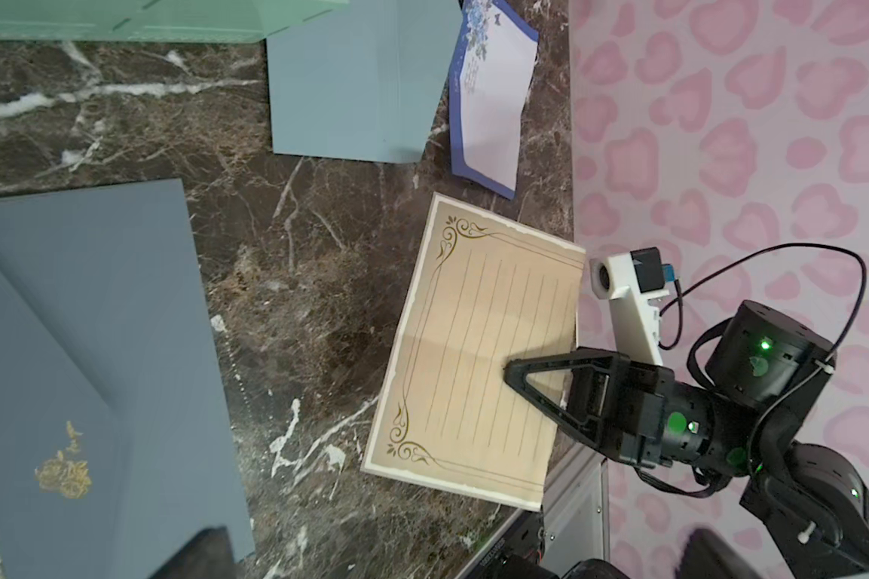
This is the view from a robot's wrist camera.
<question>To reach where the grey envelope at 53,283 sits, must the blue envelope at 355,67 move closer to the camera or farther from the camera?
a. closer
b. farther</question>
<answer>a. closer</answer>
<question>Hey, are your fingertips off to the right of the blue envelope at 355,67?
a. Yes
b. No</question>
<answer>a. Yes</answer>
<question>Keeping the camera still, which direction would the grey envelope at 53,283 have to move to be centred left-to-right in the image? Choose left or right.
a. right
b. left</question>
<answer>a. right</answer>
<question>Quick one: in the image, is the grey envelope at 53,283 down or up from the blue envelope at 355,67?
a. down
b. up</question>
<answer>a. down</answer>
